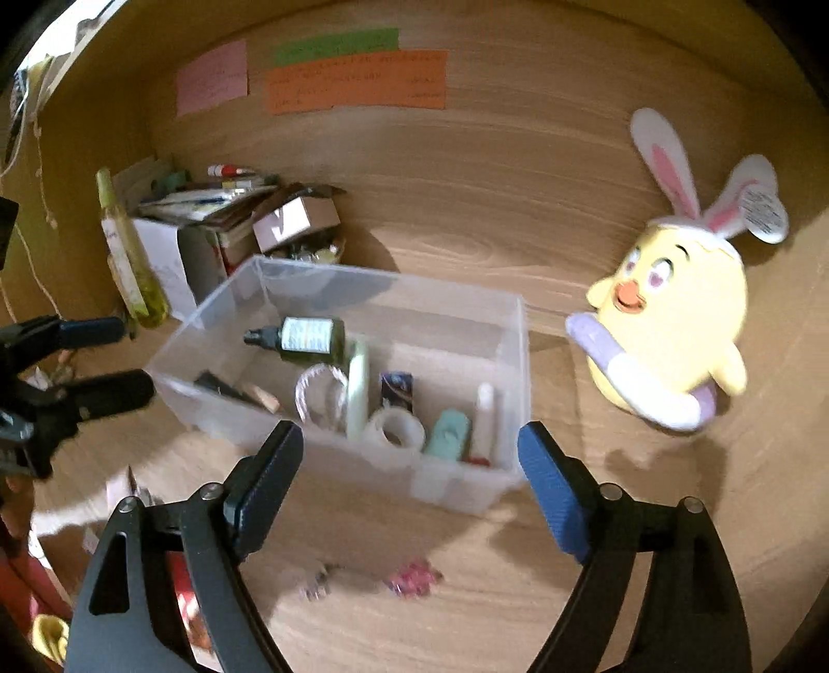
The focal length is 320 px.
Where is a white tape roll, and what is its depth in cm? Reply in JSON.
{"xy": [392, 428], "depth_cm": 22.1}
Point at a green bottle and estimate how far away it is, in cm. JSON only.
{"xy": [300, 339], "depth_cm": 24.9}
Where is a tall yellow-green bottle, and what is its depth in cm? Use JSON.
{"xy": [142, 293], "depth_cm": 29.3}
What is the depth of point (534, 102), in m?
0.215
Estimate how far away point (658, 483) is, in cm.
19.3
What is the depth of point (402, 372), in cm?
26.9
